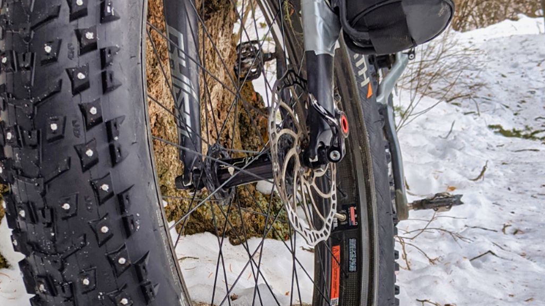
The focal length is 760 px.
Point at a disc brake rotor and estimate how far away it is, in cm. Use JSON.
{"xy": [291, 170], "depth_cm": 72.0}
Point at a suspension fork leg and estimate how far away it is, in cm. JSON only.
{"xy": [182, 38], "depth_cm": 81.9}
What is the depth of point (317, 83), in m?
0.646
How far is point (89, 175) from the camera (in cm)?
50.6
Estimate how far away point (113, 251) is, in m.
0.509
